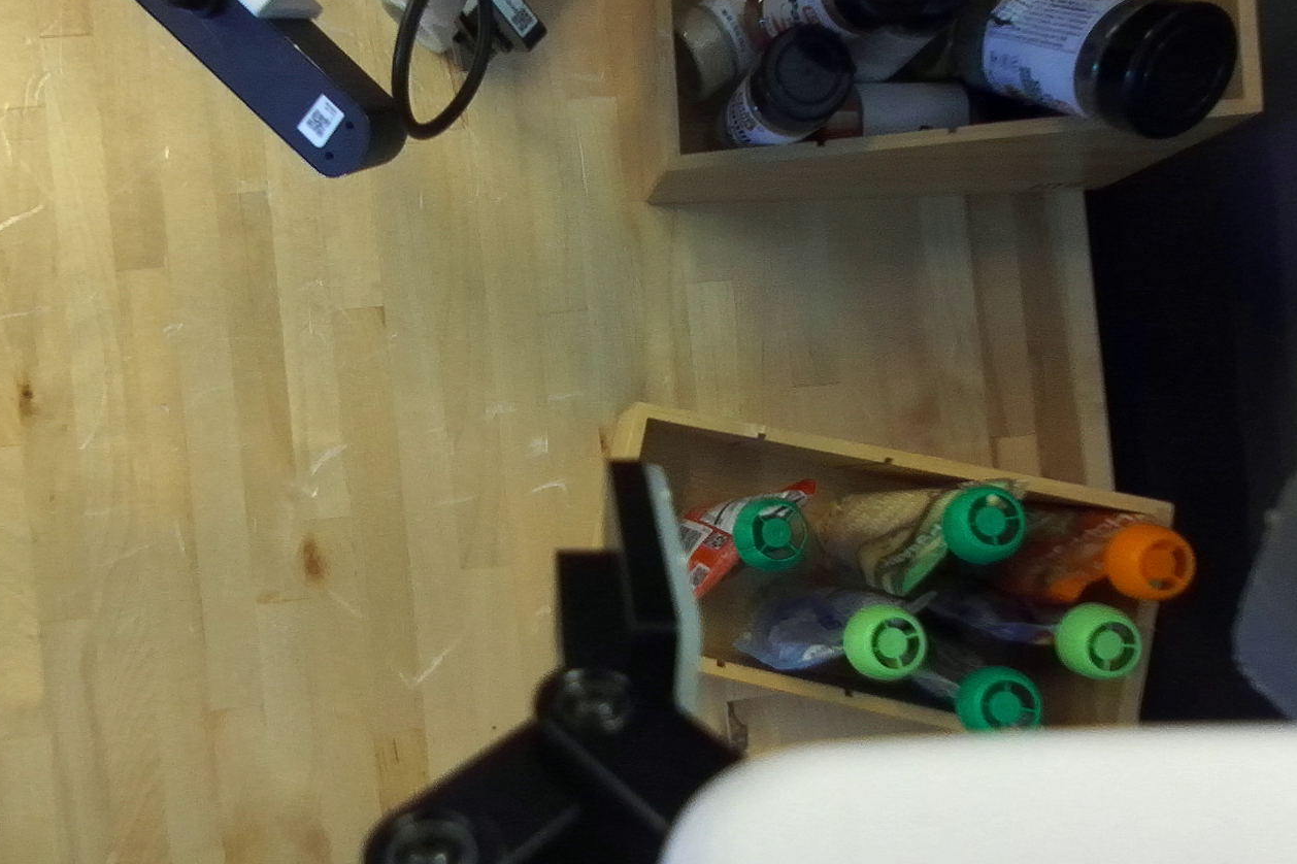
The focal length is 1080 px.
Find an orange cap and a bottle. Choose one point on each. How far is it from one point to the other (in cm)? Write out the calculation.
Orange cap: at (1150, 557), depth: about 45.0 cm
Bottle: at (1116, 58), depth: about 45.4 cm
Gap in the image plane: about 21.0 cm
Depth gap = 45.4 - 45.0 = 0.4 cm
Distance = sqrt(gap in the image plane^2 + depth gap^2) = sqrt(21.0^2 + 0.4^2) = 21.0 cm
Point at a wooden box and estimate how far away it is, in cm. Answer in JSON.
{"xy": [724, 456], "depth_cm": 60.4}
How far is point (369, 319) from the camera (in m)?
0.595
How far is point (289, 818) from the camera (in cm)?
58.6
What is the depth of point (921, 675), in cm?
57.4
